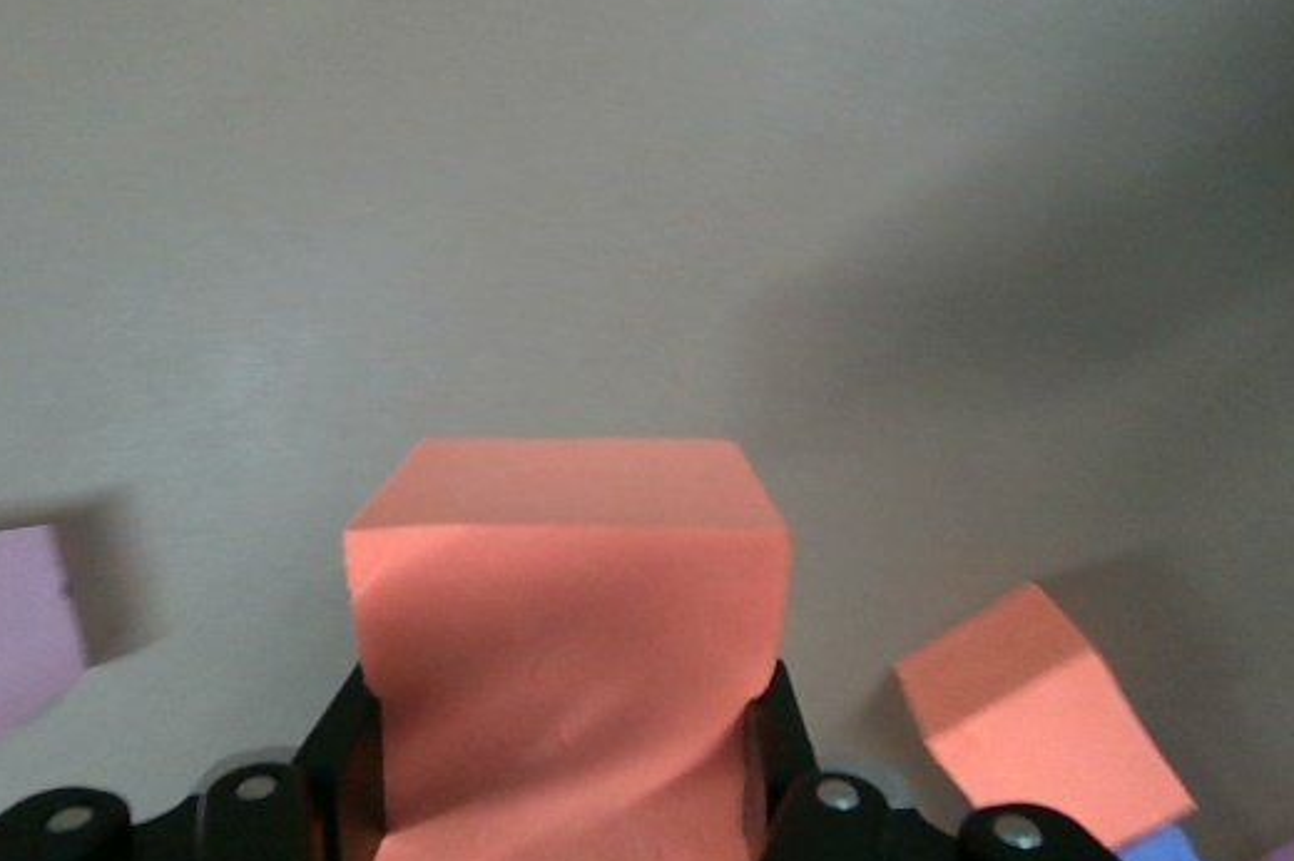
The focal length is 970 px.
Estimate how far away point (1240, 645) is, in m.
0.35
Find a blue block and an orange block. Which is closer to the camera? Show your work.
Blue block: at (1163, 857), depth ≈ 30.4 cm
Orange block: at (571, 600), depth ≈ 13.3 cm
Compare the depths: 13.3 < 30.4
Closer: orange block
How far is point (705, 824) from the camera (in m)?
0.14
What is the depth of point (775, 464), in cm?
35.2
